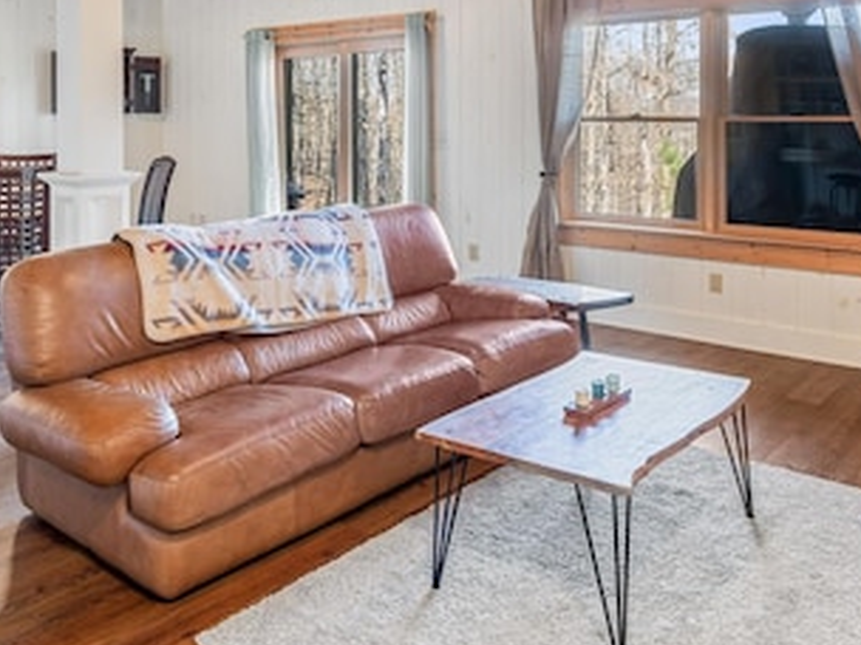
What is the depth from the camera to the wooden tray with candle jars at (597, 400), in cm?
264.1
